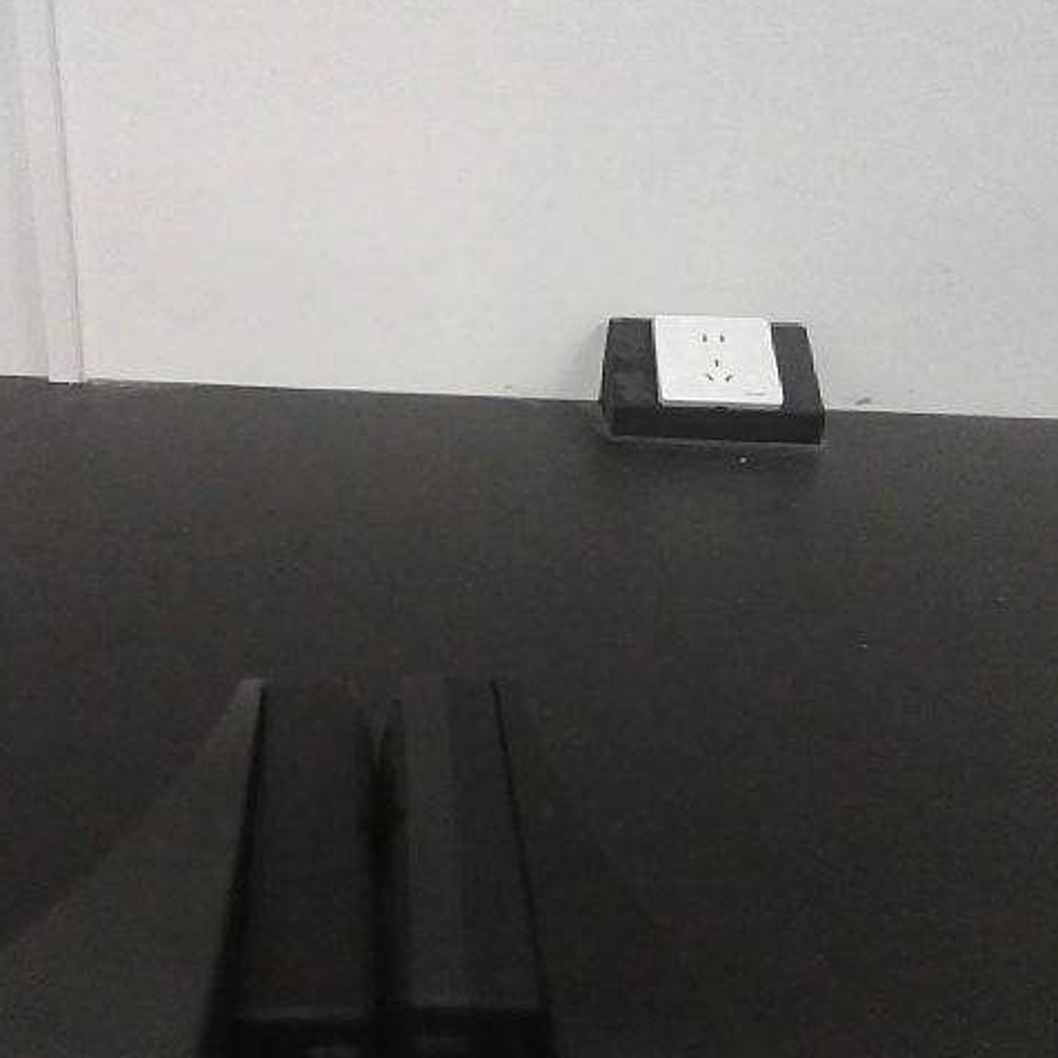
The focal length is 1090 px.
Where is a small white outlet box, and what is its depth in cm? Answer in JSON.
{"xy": [712, 358], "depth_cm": 79.3}
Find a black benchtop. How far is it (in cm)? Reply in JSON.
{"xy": [816, 679], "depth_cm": 48.2}
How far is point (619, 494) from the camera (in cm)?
67.7
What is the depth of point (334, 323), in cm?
84.6
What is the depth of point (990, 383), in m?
0.84
